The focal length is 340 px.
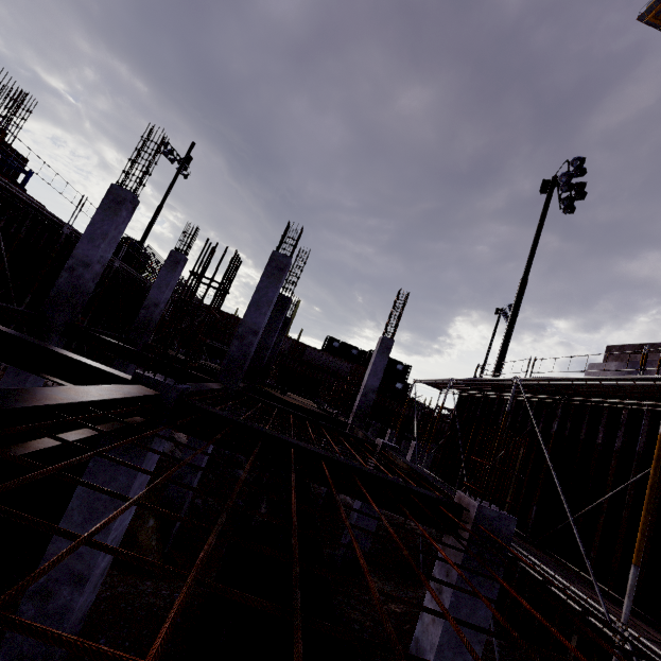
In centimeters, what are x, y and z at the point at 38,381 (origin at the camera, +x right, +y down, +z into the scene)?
(-796, 140, 918)

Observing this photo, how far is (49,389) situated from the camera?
8.85ft

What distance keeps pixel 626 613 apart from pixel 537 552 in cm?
307

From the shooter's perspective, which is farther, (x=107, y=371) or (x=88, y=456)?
(x=107, y=371)

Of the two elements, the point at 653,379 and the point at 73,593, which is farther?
the point at 653,379

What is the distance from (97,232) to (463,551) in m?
11.2

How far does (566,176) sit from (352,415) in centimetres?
1458

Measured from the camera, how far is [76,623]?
4221 mm

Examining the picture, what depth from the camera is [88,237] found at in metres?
9.51

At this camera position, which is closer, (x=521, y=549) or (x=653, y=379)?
(x=653, y=379)

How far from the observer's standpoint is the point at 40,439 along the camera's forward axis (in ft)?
8.57

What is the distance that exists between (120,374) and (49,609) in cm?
281

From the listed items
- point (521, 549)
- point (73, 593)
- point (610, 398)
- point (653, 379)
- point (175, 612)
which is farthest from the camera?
point (610, 398)

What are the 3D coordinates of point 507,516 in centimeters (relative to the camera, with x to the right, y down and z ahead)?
(247, 259, 473)

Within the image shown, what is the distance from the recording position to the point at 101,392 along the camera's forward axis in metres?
3.28

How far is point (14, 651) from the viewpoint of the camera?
3846 mm

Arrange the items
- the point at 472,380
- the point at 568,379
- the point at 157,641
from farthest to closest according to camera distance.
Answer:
the point at 472,380 > the point at 568,379 > the point at 157,641

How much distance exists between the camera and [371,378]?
1490 centimetres

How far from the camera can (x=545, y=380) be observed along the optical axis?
28.8ft

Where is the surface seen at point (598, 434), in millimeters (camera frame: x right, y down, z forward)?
(6577, 2559, 8363)

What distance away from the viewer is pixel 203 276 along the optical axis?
4.77 meters

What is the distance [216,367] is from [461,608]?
1362 cm

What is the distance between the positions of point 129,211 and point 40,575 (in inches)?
443
